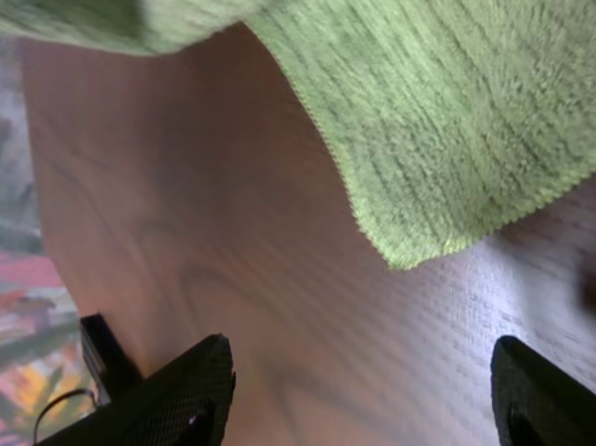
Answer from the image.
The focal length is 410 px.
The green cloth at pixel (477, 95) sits 7.8 cm from the gripper's fingertips.
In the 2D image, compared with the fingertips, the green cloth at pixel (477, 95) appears higher.
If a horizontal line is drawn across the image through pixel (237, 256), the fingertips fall below it.
